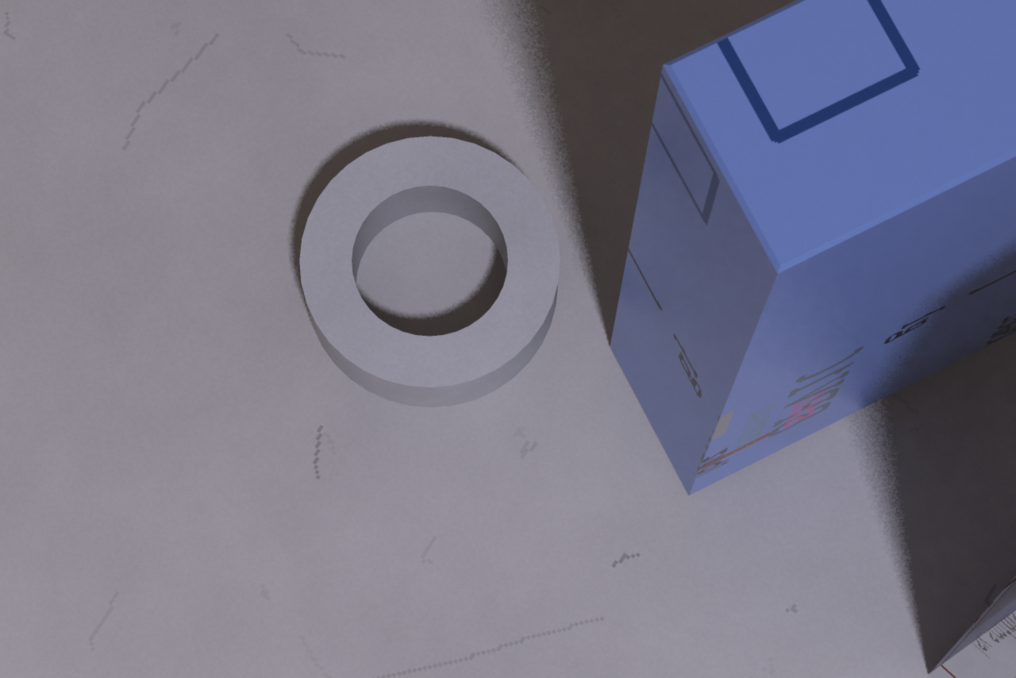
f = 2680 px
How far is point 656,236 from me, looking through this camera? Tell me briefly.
In this image, the depth of point 656,236 is roughly 45.8 cm.
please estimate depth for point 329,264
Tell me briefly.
The camera sees point 329,264 at a depth of 54.8 cm.
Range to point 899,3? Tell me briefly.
In this image, the depth of point 899,3 is roughly 39.4 cm.
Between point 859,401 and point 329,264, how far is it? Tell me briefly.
Between point 329,264 and point 859,401, the distance is 11.2 cm.
